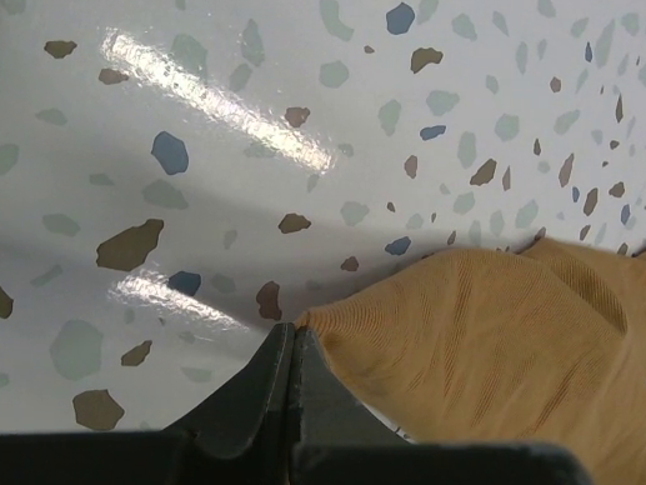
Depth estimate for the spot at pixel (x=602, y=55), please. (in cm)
29.0
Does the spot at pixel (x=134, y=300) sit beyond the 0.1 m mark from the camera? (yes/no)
yes
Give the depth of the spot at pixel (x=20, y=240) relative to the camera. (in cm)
15.8
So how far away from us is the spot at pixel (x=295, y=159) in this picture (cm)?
20.2
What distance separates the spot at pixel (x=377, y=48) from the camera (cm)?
20.9
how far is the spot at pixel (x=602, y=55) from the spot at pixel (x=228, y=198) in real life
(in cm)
24.5
